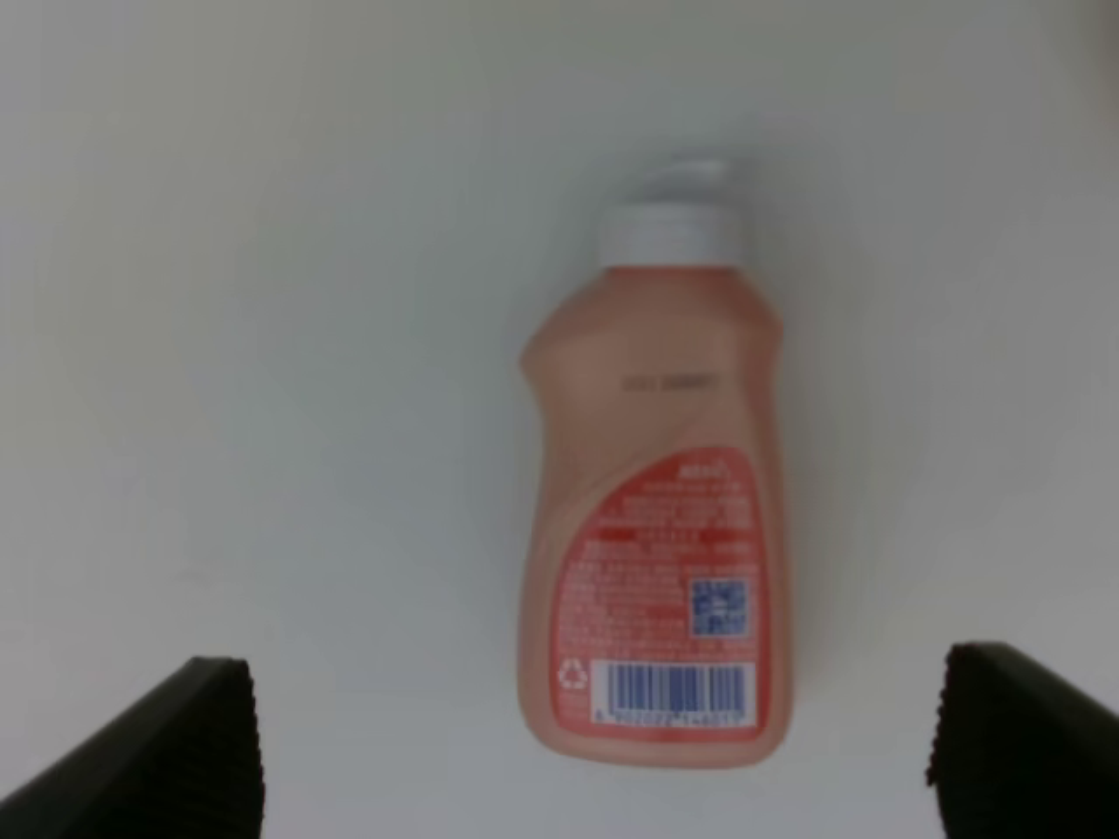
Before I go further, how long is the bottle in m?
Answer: about 0.126 m
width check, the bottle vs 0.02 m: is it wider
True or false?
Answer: true
